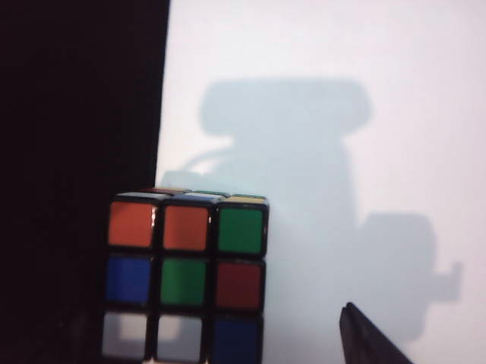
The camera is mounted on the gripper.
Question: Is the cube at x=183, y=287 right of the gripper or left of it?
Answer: left

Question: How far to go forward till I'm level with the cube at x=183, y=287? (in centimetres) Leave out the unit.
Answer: 2

